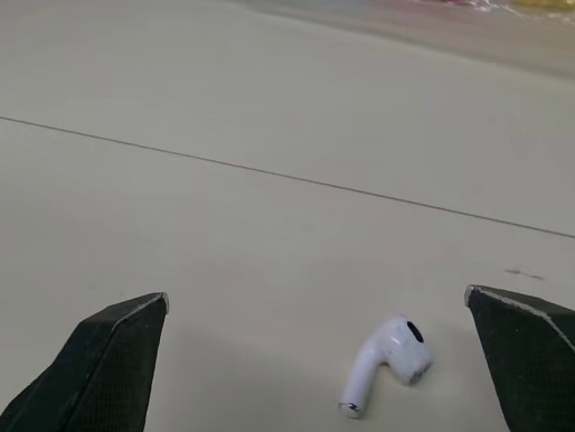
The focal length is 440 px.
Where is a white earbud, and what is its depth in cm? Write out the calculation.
Location: (396, 346)
Edges: (339, 405), (421, 334)
Apparent size = sqrt((421 - 339)^2 + (405 - 334)^2) = 108 px
Physical size: about 3.3 cm
Depth = focal length * physical size / apparent size = 440 * 3.3 / 108 = 13.4 cm
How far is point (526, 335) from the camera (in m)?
0.079
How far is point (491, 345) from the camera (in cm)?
9.3
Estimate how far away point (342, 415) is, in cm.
12.3
